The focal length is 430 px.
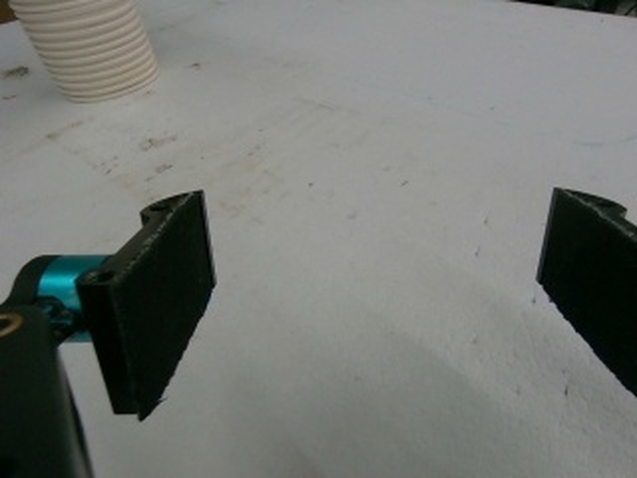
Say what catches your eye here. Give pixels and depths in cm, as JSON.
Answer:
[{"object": "bottom cup", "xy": [90, 46], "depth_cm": 28.6}]

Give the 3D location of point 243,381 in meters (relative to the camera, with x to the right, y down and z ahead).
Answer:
(-0.023, 0.045, 0.137)

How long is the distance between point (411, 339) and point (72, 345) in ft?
0.378

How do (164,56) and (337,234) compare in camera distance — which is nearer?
(337,234)

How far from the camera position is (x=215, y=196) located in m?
0.209

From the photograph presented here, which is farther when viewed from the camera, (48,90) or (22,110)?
(48,90)

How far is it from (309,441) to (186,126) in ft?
0.677

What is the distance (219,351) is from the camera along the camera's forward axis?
14.6cm

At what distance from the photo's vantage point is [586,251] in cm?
8.7

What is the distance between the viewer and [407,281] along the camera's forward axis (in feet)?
0.518

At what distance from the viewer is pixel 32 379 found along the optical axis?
5.6 cm

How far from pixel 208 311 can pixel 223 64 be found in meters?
0.238

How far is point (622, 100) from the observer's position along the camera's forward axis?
0.764 feet

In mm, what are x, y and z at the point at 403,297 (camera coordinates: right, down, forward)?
(30, 21, 153)

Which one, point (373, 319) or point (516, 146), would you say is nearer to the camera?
point (373, 319)

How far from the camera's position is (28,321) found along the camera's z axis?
6.6cm

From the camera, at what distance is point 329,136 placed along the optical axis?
0.239 metres

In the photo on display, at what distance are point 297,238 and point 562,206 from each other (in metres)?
0.108
